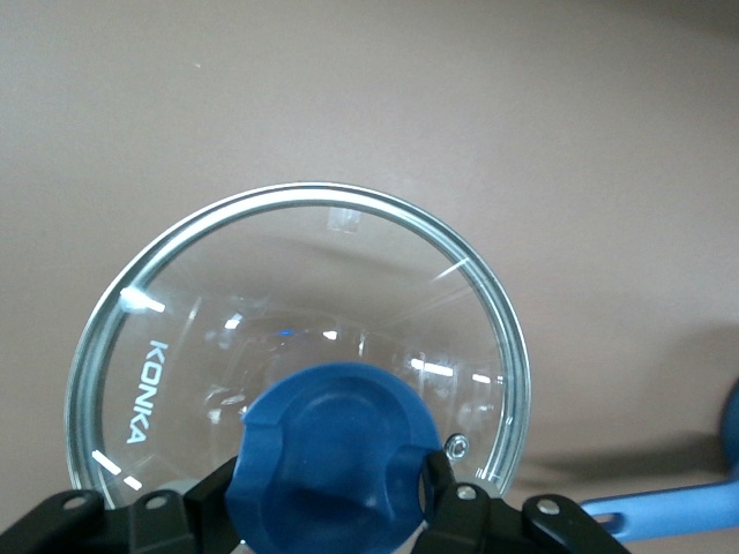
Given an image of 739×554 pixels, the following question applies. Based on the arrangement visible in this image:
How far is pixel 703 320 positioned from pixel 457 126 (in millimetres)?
264

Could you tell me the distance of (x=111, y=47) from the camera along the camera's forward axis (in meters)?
0.338

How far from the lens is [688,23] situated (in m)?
0.353

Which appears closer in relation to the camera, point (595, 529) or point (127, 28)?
point (595, 529)

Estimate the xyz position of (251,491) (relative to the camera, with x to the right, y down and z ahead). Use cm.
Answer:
(-3.2, 5.4, 11.6)

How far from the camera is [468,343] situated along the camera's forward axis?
1.150 feet

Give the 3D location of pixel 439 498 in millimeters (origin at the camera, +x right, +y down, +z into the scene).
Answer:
(17, 56, 115)

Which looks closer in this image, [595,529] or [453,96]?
[595,529]

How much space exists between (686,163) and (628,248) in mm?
83

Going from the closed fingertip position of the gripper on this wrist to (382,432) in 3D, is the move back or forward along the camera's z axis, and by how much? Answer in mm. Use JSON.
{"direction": "back", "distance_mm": 35}

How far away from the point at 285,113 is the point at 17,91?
203 mm

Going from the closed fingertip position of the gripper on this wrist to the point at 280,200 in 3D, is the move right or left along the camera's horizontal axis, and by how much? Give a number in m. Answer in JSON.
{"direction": "left", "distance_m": 0.024}

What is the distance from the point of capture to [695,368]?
37.8 cm

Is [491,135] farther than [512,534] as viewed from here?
Yes

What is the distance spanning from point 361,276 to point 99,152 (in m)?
0.225

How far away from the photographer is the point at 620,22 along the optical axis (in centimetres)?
35.1

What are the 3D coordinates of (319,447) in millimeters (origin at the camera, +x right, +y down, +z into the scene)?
(-15, 47, 126)

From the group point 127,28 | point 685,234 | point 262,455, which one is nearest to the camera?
point 262,455

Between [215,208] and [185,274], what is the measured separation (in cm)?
20.5

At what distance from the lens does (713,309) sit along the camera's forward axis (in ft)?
1.228

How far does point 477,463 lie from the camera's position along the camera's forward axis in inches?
7.67

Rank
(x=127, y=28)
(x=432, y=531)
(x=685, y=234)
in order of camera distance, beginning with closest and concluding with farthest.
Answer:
(x=432, y=531), (x=127, y=28), (x=685, y=234)

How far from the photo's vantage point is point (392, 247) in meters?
0.350

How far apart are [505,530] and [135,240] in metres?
0.341

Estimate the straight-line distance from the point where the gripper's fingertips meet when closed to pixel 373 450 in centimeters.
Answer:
4.0

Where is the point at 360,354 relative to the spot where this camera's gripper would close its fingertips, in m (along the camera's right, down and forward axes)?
(0.001, -0.005, 0.190)

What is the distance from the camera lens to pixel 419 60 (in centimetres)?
34.8
